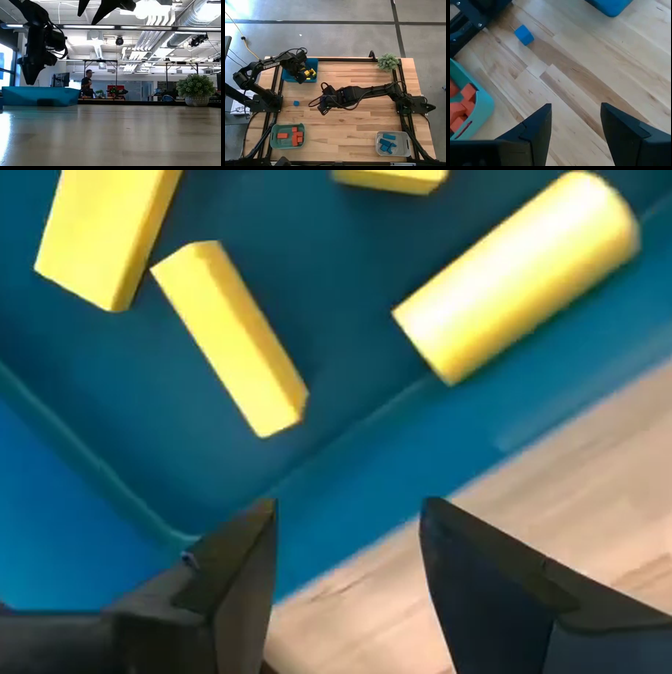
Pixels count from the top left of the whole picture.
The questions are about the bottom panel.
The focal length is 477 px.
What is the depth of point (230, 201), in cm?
15.5
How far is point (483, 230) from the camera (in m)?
0.150
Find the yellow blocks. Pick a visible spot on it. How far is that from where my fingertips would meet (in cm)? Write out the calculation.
Where the fingertips would meet: pixel (358, 520), depth: about 11.0 cm
Yellow blocks: pixel (232, 335), depth: about 13.9 cm
Forward = object depth - fingertip depth = 13.9 - 11.0 = 2.9 cm
Right of the fingertips: about -3.4 cm
Down from the fingertips: about -4.9 cm
Total distance = sqrt(forward^2 + right^2 + down^2) = sqrt(2.9^2 + (-3.4)^2 + (-4.9)^2) = 6.6 cm
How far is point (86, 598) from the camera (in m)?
0.159
